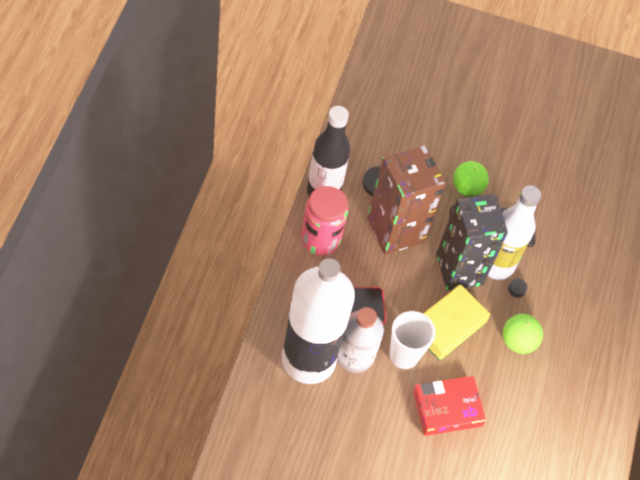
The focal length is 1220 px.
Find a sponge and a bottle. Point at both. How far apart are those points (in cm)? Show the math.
Sponge: pixel (455, 321), depth ≈ 198.9 cm
Bottle: pixel (360, 340), depth ≈ 187.5 cm
Gap in the image plane ≈ 16.0 cm
Depth gap = 198.9 − 187.5 = 11.4 cm
Total distance = √(gap in the image plane² + depth gap²) = √(16.0² + 11.4²) = 19.6 cm
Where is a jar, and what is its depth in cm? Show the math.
Pixel: (324, 220)
Edge pixels: (305, 216), (344, 225)
Span in pixels = √((344 − 305)² + (225 − 216)²) = 40 px
Actual span ≈ 6.5 cm
Distance = focal length × actual span / span in pixels = 1220 × 6.5 / 40 = 198.2 cm
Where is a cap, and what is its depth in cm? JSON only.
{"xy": [517, 288], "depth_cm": 205.7}
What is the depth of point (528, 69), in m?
2.31
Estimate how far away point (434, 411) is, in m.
1.92
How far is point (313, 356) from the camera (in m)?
1.86
